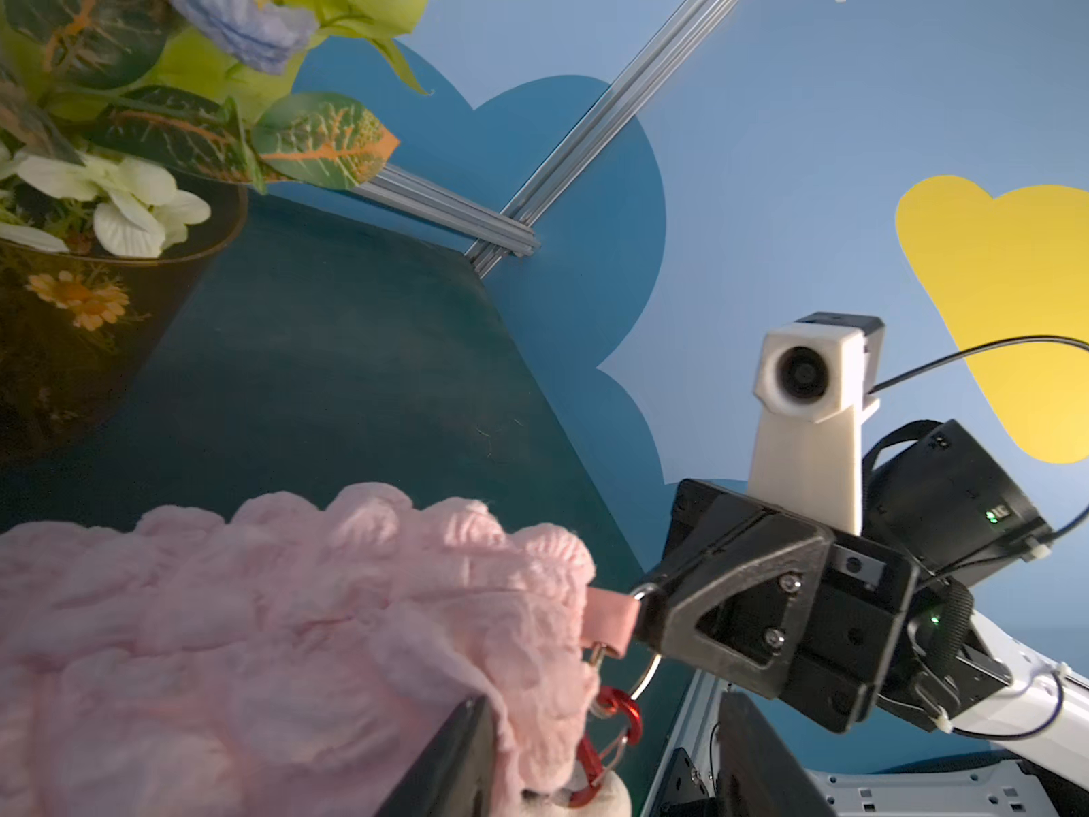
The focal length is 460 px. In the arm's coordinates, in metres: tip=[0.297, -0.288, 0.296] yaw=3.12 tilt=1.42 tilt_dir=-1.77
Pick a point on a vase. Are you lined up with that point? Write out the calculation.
Vase: pixel (66, 318)
Where the gripper would land if it went straight down: (593, 709)
Offset right in the image ≈ -0.159 m
Offset up in the image ≈ 0.137 m
Image right, in the arm's axes = (cos(yaw), sin(yaw)) = (cos(3.12), sin(3.12)) = (-1.000, 0.022)
Image up, in the arm's axes = (-sin(yaw), cos(yaw)) = (-0.022, -1.000)
Move = offset right × image right + offset up × image up = -0.159 × (-1.000, 0.022) + 0.137 × (-0.022, -1.000) = (0.156, -0.140) m
New position = tip + move = (0.297, -0.288) + (0.156, -0.140) = (0.453, -0.428) m
Length of the move = √(0.156² + (-0.140)²) = 0.210 m
Lined up (within 0.02 m)? 0.210 ≥ 0.02, so no
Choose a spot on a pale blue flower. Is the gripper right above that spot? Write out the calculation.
Pale blue flower: pixel (261, 32)
Where the gripper would land if it went straight down: (593, 709)
Offset right in the image ≈ -0.156 m
Offset up in the image ≈ 0.173 m
Image right, in the arm's axes = (cos(yaw), sin(yaw)) = (cos(3.12), sin(3.12)) = (-1.000, 0.022)
Image up, in the arm's axes = (-sin(yaw), cos(yaw)) = (-0.022, -1.000)
Move = offset right × image right + offset up × image up = -0.156 × (-1.000, 0.022) + 0.173 × (-0.022, -1.000) = (0.152, -0.176) m
New position = tip + move = (0.297, -0.288) + (0.152, -0.176) = (0.449, -0.464) m
Length of the move = √(0.152² + (-0.176)²) = 0.233 m
Lined up (within 0.02 m)? 0.233 ≥ 0.02, so no
